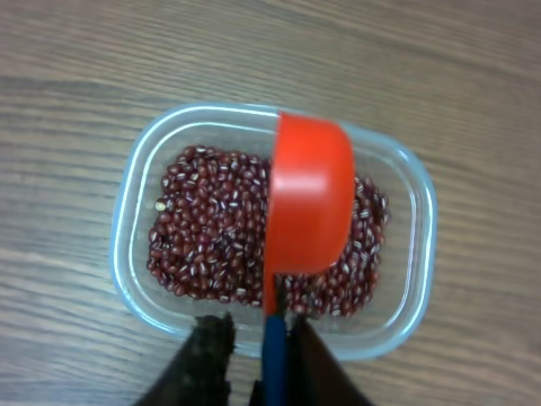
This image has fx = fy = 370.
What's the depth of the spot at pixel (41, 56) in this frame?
24.2 cm.
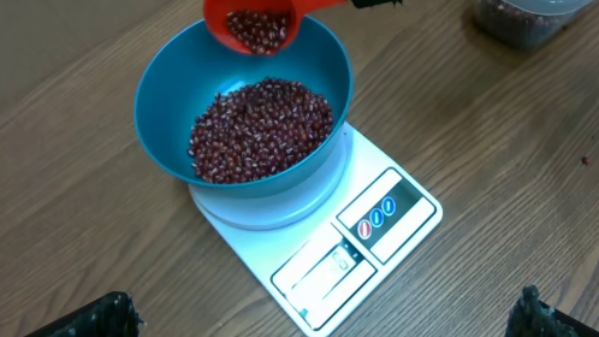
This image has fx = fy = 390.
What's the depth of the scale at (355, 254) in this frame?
31.2 cm.
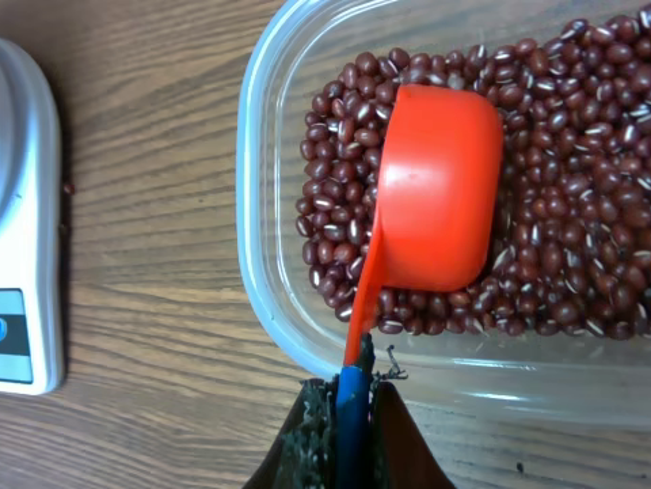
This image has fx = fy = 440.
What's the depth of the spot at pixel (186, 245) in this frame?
23.8 cm.
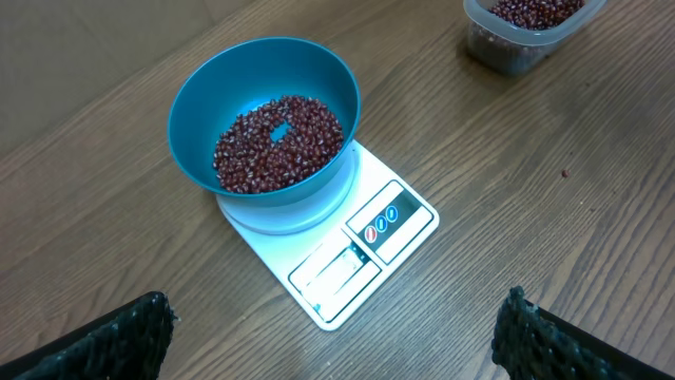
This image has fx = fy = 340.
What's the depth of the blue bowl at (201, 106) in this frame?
33.0 cm.
